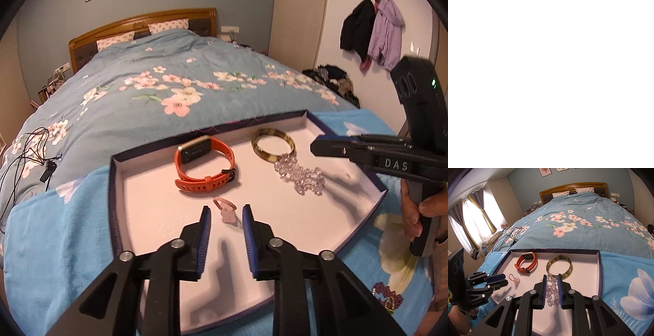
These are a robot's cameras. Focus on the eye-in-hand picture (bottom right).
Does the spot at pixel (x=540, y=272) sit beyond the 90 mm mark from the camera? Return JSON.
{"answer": true}

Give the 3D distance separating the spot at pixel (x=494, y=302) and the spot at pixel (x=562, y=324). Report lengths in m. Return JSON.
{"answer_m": 0.206}

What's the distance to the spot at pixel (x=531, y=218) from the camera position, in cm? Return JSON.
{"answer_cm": 97.7}

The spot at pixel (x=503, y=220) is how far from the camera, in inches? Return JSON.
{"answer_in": 76.4}

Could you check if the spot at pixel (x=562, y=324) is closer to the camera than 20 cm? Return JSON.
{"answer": true}

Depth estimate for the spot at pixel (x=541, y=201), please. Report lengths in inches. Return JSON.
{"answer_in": 75.7}

